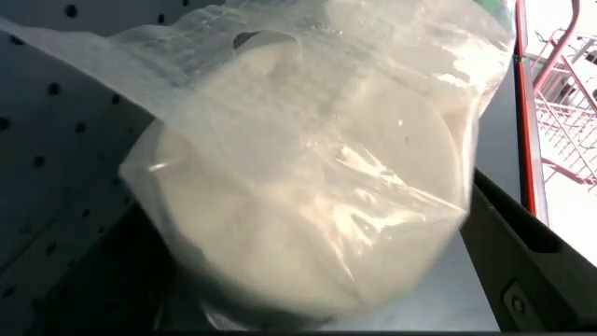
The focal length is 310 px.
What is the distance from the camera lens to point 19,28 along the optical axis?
0.406 feet

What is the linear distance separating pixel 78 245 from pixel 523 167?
0.354m

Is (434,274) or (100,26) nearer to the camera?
(100,26)

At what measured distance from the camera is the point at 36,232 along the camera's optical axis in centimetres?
16.0

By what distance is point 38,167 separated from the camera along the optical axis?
0.484 ft

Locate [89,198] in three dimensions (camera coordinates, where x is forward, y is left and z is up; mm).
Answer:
(184, 124, -13)

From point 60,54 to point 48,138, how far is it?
0.130 ft

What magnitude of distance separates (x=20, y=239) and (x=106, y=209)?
0.164ft

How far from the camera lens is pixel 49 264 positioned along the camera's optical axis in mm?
175

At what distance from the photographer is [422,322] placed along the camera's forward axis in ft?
0.631

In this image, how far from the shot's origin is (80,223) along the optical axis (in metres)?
0.185

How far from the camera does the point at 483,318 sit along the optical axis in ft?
0.649

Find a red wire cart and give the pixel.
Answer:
(564, 93)

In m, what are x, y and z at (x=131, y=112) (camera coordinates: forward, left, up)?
(0.188, 0.101, 0.039)

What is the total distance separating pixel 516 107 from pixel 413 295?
245 millimetres

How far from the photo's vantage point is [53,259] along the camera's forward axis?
0.579 feet

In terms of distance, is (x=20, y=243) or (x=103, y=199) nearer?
(x=20, y=243)

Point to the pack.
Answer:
[308,187]
